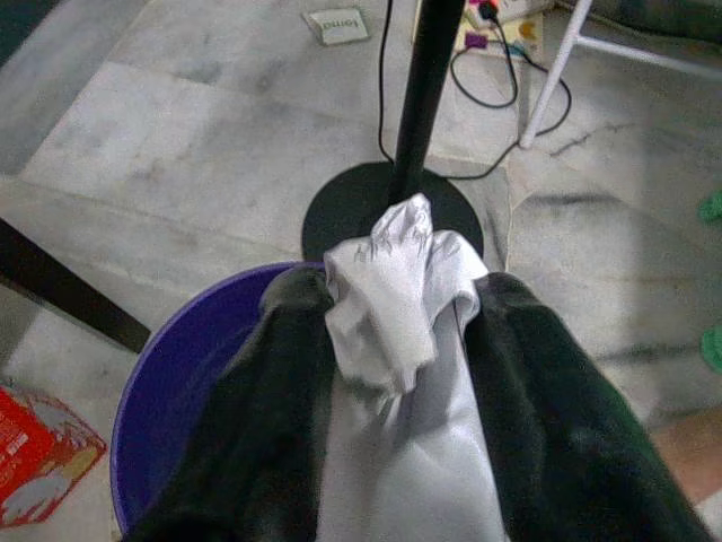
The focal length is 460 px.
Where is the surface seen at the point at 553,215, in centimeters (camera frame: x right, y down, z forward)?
(32.7, -8.9, 78.1)

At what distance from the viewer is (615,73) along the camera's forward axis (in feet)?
2.990

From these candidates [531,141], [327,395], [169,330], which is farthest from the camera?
[531,141]

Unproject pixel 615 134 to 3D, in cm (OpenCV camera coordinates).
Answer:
(47.5, -24.7, 85.5)

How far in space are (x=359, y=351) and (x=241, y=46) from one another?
3.173 ft

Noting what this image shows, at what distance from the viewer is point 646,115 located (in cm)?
87.4

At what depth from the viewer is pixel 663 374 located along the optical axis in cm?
68.2

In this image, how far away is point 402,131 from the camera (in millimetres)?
540

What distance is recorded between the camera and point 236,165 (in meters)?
0.795

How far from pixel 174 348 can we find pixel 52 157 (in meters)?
0.607

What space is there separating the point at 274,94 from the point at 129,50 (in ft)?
1.000

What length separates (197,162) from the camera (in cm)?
79.5

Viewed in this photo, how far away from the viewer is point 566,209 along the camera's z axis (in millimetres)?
787

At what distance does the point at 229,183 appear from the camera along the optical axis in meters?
0.781

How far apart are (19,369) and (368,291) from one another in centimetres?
75.2

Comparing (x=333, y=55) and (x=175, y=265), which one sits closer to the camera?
(x=175, y=265)
